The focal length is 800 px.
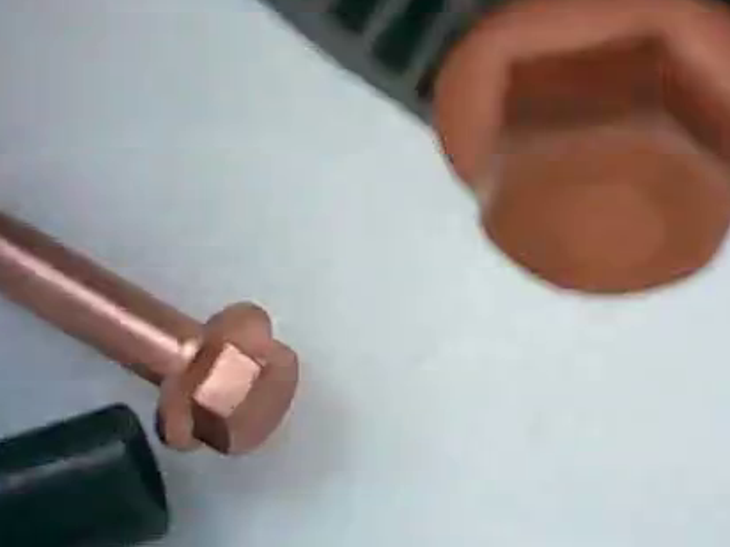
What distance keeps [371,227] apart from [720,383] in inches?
4.30

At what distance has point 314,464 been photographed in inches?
9.23

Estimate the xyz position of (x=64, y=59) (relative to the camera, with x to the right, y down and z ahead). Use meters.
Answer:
(-0.074, -0.052, 0.203)

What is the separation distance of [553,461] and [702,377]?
0.05m

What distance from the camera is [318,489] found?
0.24 metres

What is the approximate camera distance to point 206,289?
0.725 feet

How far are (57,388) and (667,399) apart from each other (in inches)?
6.82

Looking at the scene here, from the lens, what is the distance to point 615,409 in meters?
0.23

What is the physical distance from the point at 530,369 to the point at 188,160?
109 mm

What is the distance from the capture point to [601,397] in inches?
8.98

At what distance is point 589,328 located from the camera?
223 millimetres

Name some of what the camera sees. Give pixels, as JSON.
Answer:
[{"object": "bolt", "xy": [612, 131]}]

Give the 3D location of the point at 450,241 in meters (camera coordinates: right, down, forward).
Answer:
(0.023, -0.009, 0.217)

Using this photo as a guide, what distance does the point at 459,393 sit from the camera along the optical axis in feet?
0.75

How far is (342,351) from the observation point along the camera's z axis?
22.5 centimetres
